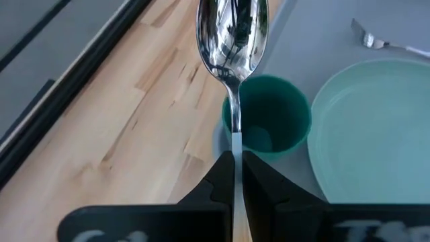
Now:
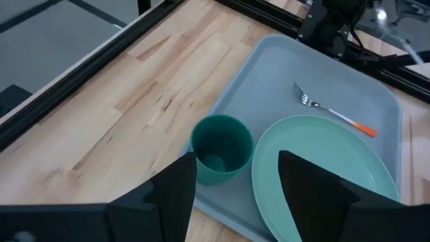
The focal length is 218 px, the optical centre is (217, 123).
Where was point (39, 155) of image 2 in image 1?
[67, 150]
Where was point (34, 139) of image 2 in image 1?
[60, 133]
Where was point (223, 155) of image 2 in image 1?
[269, 126]
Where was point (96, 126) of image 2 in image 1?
[119, 111]
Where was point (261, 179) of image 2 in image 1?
[321, 150]
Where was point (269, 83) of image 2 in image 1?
[317, 26]
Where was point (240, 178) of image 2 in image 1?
[294, 152]
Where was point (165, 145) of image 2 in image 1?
[198, 122]
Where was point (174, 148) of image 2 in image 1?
[208, 125]
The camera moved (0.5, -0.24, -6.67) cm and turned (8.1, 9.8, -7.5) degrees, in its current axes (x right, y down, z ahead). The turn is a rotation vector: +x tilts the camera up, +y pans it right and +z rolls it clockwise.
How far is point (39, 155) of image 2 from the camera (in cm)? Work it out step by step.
Match in image 1: (67, 150)
Lens distortion: small
Without the rotation = (67, 150) rotated by (-8.1, -9.8, 7.5) degrees = (-6, 162)
Disparity in x = -6 - 39 = -45 px
Pixels from centre = -6 - 217 = -223 px
Depth = (focal length * move right - pixels from centre * move ahead) / disparity = (218 * 0.5 - (-223) * (-6.67)) / (-45) = (109 - 1487.41) / (-45) = -1378.41 / (-45) = 30.6 cm
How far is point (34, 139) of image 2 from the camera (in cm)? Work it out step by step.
Match in image 1: (60, 133)
Lens distortion: small
Without the rotation = (60, 133) rotated by (-8.1, -9.8, 7.5) degrees = (-10, 141)
Disparity in x = -10 - 34 = -44 px
Pixels from centre = -10 - 217 = -227 px
Depth = (focal length * move right - pixels from centre * move ahead) / disparity = (218 * 0.5 - (-227) * (-6.67)) / (-44) = (109 - 1514.09) / (-44) = -1405.09 / (-44) = 31.9 cm
